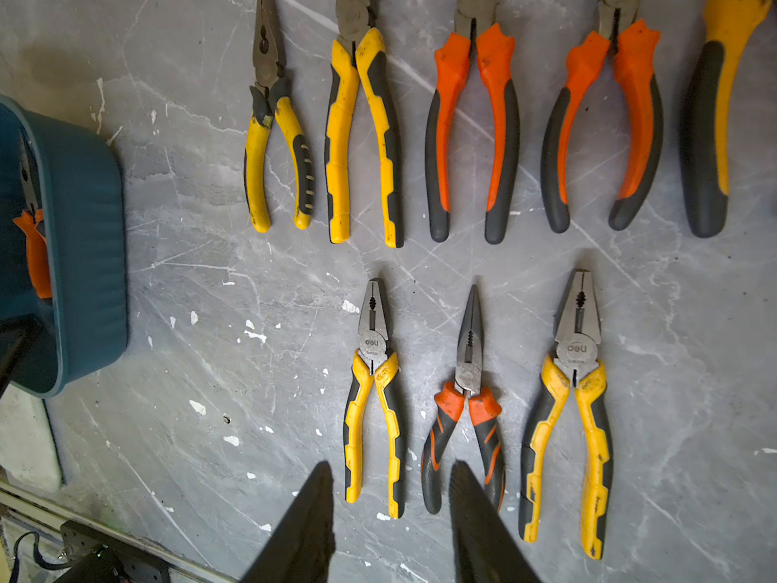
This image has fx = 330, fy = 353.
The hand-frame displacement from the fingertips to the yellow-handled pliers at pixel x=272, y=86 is 0.08 m to the left, 0.11 m up and 0.20 m forward.
